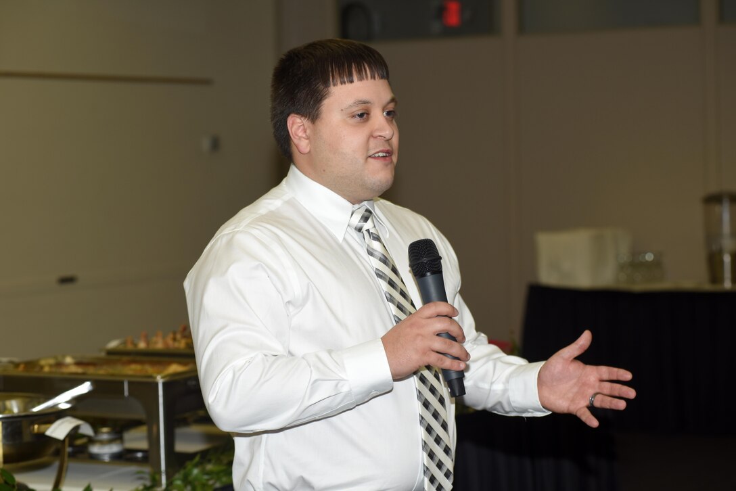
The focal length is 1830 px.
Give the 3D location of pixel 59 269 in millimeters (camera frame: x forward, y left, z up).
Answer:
(11672, 1972, -153)

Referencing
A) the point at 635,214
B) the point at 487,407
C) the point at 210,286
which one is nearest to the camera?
the point at 210,286

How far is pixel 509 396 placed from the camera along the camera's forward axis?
11.5ft

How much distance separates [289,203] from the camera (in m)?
3.52

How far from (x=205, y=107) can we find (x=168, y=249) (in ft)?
4.13

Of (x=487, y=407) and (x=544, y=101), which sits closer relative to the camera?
(x=487, y=407)

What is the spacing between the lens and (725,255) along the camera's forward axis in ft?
35.8

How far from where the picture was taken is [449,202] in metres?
15.3

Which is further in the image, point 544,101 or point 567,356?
point 544,101

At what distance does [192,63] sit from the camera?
13836 mm

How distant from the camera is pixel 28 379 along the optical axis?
5.21m

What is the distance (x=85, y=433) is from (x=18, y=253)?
6.33 meters

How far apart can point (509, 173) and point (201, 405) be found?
10.1 m

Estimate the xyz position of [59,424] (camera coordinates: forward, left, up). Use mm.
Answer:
(4488, 757, -439)

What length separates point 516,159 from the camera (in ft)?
49.1

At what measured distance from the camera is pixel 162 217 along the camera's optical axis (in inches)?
528

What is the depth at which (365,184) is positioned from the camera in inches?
134

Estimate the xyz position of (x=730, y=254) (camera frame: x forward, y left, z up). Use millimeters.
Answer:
(10930, -2167, -55)

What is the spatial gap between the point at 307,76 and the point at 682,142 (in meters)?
11.1

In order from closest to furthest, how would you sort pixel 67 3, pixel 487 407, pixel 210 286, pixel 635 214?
pixel 210 286
pixel 487 407
pixel 67 3
pixel 635 214

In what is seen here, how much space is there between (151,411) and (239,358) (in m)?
2.04

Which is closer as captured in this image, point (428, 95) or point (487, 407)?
point (487, 407)

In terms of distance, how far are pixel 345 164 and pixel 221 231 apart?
272mm
